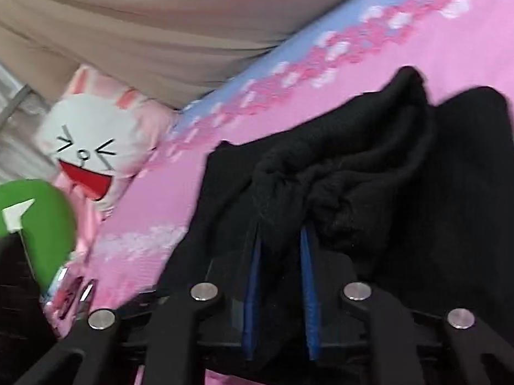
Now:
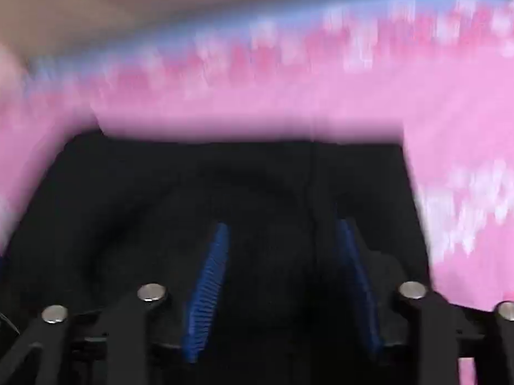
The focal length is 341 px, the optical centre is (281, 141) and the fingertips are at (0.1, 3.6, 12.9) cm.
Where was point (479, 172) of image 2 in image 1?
out of view
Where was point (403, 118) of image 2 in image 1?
[508, 47]
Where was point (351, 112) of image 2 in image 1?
[460, 56]
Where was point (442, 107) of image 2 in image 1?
out of view
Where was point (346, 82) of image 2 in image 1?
[451, 28]
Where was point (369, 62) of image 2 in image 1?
[466, 2]
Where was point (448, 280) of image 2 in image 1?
out of view
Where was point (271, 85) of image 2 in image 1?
[385, 52]
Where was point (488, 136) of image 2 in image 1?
out of view
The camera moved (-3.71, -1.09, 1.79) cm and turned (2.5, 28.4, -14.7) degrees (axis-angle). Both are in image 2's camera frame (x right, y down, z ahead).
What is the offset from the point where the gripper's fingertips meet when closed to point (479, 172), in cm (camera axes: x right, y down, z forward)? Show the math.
In image 1: out of view, so can't triangulate
Depth ≈ 21.7 cm
Right of the camera ≈ 14.4 cm
Down from the camera ≈ 2.2 cm
Offset = (right, down, depth) − fingertips = (14.4, 2.2, 21.7) − (0.1, 3.6, 12.9) = (14.3, -1.4, 8.8) cm
If I closed now, would that point be between the fingertips? no
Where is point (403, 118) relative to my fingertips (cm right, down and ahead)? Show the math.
In image 1: (508, 47)
Lens distortion: too large to triangulate
Depth ≈ 27.6 cm
Right of the camera ≈ 10.4 cm
Down from the camera ≈ -2.0 cm
Offset = (right, down, depth) − fingertips = (10.4, -2.0, 27.6) − (0.1, 3.6, 12.9) = (10.3, -5.6, 14.7) cm
If I closed now, would that point be between the fingertips? no
